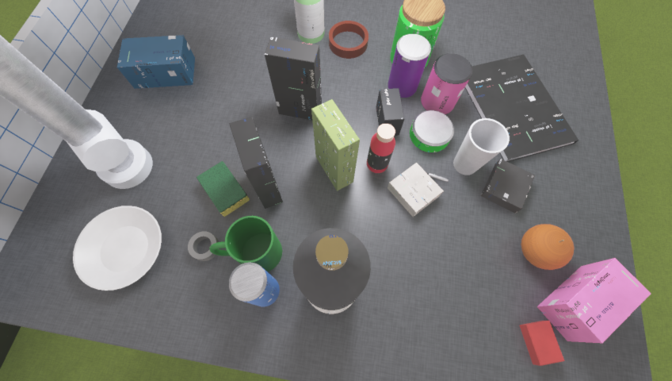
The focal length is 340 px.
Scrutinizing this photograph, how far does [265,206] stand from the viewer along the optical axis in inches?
25.33

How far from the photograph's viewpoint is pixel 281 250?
2.012ft

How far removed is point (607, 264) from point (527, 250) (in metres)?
0.11

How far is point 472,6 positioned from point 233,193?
0.75 metres

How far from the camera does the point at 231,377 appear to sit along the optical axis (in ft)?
3.61

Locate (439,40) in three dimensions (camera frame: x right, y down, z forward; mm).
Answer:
(250, -363, 818)

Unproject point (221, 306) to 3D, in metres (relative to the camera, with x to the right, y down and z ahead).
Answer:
(-0.197, 0.200, 0.584)

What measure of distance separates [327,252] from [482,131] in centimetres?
45.5

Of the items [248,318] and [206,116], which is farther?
[206,116]

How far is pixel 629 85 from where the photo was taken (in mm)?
1568

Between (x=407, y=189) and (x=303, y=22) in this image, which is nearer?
(x=407, y=189)

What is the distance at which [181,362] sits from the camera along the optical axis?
1.11 metres

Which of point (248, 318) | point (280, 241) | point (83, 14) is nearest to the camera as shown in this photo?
point (248, 318)

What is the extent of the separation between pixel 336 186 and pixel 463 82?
1.023ft

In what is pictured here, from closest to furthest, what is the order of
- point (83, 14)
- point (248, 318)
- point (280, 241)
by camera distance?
point (248, 318) < point (280, 241) < point (83, 14)

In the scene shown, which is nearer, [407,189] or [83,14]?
[407,189]

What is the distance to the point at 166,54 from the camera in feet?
2.31

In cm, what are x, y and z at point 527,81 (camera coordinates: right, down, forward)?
(42.7, -24.3, 75.5)

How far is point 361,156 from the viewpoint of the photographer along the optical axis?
696 mm

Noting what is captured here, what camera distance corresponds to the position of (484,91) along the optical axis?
2.437 ft

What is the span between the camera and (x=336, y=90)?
758 millimetres

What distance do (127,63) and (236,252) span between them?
1.524 ft

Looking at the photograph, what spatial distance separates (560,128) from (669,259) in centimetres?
102.9
